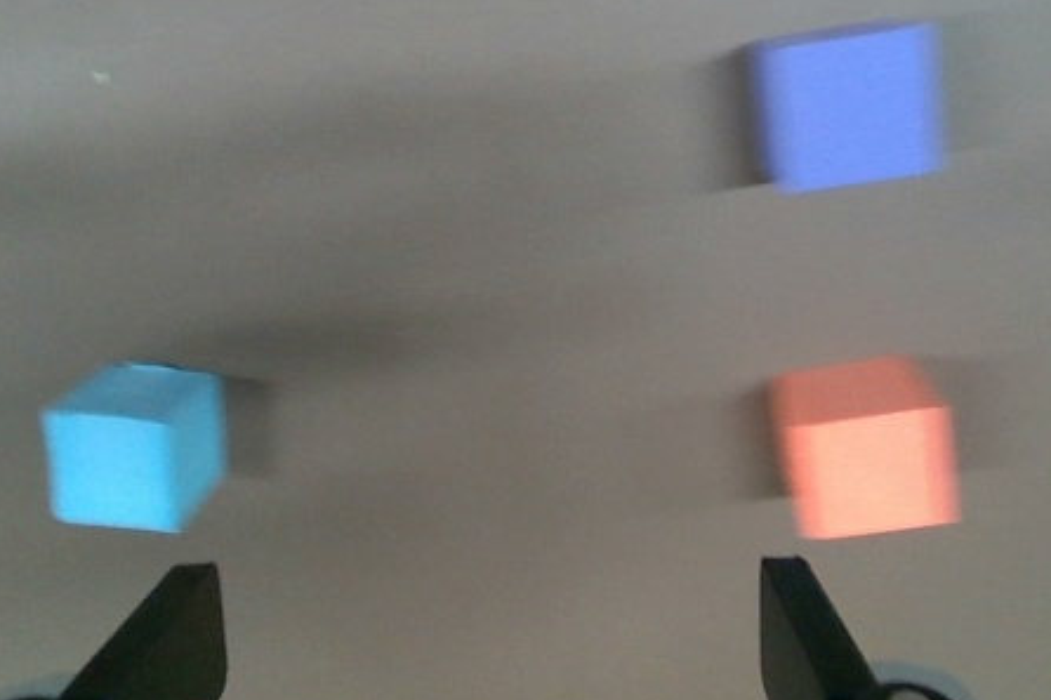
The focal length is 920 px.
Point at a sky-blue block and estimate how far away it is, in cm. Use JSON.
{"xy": [135, 439], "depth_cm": 43.9}
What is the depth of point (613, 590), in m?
0.51
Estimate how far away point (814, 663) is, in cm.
11.6
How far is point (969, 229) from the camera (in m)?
0.43
